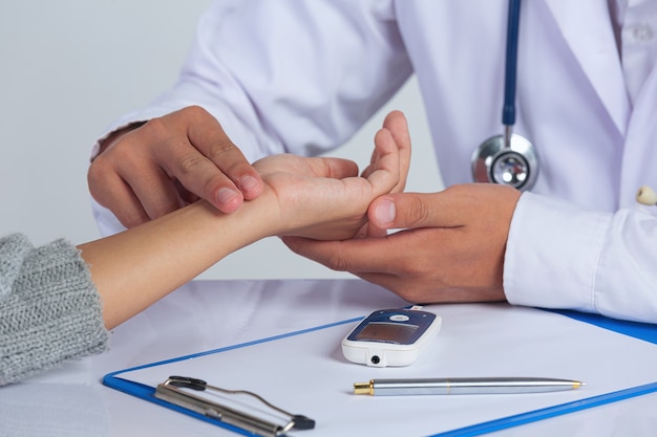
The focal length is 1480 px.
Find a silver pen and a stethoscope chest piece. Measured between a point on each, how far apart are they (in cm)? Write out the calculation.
Silver pen: pixel (463, 386), depth ~ 79.5 cm
Stethoscope chest piece: pixel (506, 162), depth ~ 113.6 cm
Offset across the image ~ 14.7 cm
Depth offset = 113.6 - 79.5 = 34.1 cm
Total distance = sqrt(offset across the image**2 + depth offset**2) = sqrt(14.7**2 + 34.1**2) = 37.1 cm
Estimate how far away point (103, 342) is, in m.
0.842
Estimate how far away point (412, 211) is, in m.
0.952
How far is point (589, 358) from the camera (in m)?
0.855
